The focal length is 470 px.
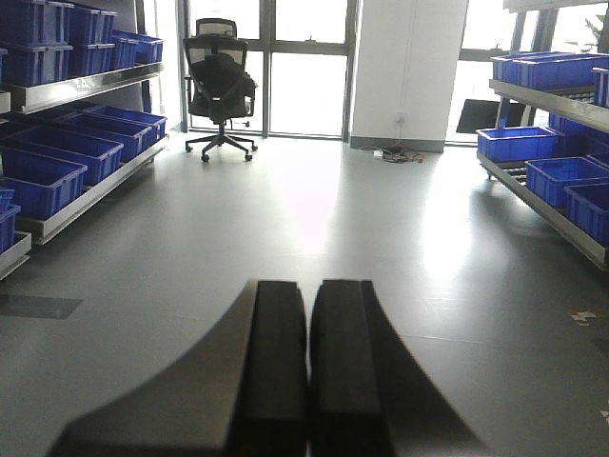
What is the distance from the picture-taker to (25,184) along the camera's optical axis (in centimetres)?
194.6

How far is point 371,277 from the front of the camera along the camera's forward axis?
2.099 metres

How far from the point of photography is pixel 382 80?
439.5 cm

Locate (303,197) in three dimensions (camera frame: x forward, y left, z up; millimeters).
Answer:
(3093, -58, 58)

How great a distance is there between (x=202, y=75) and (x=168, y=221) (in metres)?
1.593

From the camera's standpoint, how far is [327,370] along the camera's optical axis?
83 millimetres

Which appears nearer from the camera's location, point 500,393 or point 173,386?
point 173,386

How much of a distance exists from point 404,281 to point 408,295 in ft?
0.407

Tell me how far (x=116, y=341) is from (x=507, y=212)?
2.417m

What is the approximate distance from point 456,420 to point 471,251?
249.6 cm

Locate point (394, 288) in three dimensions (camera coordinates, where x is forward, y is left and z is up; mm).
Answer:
(2010, -429, -354)

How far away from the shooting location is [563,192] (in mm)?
2343

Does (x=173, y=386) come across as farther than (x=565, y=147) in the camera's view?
No

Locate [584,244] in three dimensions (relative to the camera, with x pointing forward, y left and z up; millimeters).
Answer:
(2110, -1297, -170)

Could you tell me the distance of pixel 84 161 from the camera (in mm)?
2383

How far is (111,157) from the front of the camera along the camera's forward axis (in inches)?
100.98

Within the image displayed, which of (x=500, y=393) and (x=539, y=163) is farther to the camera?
(x=539, y=163)

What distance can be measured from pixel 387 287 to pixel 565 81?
1.743 m

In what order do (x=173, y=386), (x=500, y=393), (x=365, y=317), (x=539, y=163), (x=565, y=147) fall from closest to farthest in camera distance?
(x=173, y=386)
(x=365, y=317)
(x=500, y=393)
(x=539, y=163)
(x=565, y=147)

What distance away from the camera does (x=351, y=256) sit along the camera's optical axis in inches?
90.12

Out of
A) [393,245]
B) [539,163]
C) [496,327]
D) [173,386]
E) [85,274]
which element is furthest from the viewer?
[539,163]

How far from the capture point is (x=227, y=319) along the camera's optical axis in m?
0.100

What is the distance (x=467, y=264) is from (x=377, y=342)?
2342mm
